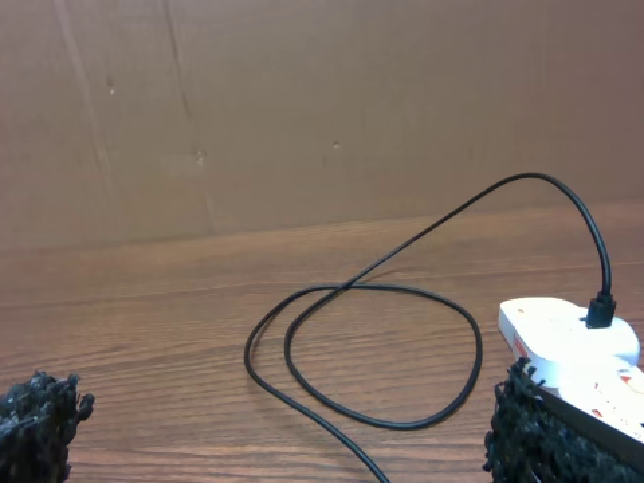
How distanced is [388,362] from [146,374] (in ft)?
0.707

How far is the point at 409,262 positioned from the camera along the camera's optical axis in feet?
1.718

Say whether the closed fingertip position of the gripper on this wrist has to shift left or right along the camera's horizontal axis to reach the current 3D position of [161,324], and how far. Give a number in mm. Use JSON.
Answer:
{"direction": "left", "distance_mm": 164}

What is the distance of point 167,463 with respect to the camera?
30.0 centimetres

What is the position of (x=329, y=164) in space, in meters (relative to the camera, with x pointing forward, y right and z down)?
(0.611, 0.009, -0.108)

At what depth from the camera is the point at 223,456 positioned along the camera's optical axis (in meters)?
0.302

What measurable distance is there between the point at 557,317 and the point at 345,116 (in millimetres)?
370

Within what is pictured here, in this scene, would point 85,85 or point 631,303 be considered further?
point 85,85

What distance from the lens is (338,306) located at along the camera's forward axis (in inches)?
17.96

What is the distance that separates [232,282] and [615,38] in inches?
21.47

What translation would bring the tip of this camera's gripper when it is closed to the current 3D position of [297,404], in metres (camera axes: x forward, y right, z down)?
(0.234, -0.012, 0.089)

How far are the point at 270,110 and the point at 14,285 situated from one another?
426 mm

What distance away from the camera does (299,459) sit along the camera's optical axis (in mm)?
297

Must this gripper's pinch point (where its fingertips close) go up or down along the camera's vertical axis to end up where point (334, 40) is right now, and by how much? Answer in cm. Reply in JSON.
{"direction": "up", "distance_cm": 28.6}

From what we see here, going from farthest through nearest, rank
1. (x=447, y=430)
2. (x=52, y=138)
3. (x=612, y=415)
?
(x=52, y=138) > (x=447, y=430) > (x=612, y=415)

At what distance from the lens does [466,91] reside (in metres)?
0.572

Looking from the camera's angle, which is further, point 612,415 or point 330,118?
point 330,118

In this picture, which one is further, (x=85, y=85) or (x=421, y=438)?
(x=85, y=85)

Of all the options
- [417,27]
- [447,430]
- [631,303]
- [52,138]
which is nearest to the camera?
[447,430]

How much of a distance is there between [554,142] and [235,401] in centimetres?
52.5

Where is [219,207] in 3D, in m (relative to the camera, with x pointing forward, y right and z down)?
(0.637, -0.153, -0.051)

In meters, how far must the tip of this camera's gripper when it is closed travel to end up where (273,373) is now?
0.292

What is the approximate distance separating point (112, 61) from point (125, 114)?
0.228 ft

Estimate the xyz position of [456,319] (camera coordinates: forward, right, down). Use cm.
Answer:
(42.0, 12.6, 7.4)

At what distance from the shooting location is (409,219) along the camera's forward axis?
0.630 meters

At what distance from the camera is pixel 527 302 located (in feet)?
1.284

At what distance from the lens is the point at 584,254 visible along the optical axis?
0.504 meters
